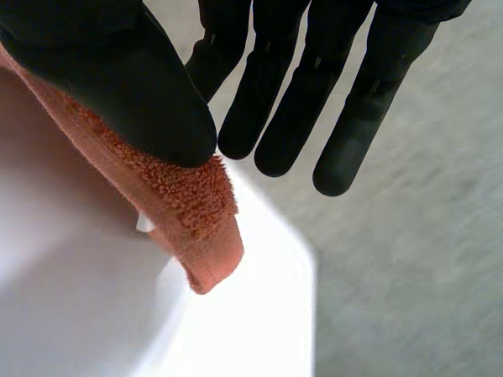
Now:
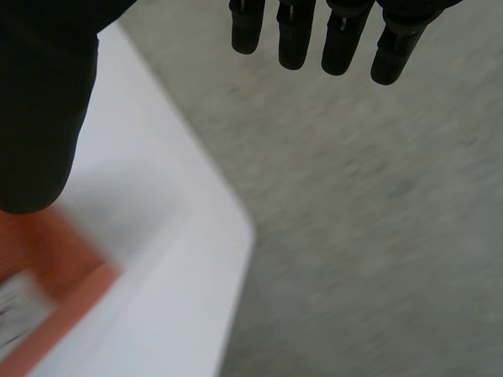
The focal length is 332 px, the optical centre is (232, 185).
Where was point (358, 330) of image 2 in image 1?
[444, 347]
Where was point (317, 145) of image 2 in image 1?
[363, 161]
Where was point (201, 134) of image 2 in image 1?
[246, 171]
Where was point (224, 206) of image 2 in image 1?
[281, 236]
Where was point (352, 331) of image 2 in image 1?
[438, 348]
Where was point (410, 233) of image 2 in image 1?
[480, 234]
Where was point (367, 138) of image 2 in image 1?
[413, 145]
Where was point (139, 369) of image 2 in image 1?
out of view
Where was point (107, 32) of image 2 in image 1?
hidden
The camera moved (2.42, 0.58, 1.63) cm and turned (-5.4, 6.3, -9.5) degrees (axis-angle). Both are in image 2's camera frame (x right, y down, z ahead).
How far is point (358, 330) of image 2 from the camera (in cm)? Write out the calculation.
Match in image 1: (444, 347)
Lens distortion: small
Corrected for the turn = (444, 347) rotated by (5.4, -6.3, 9.5) degrees = (365, 329)
Parallax in x = 365 − 358 = 7 px, too small to triangulate
Depth by eye ≈ 68.2 cm
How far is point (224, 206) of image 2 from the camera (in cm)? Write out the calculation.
Match in image 1: (281, 236)
Lens distortion: small
Corrected for the turn = (281, 236) rotated by (5.4, -6.3, 9.5) degrees = (238, 208)
Parallax in x = 238 − 224 = 14 px
Pixels from centre = 238 − 232 = 6 px
Depth = (focal length × move right − pixels from centre × move ahead) / parallax = (332 × 2.42 − 6 × 1.63) / 14 = (803.44 − 9.78) / 14 = 793.66 / 14 = 56.7 cm
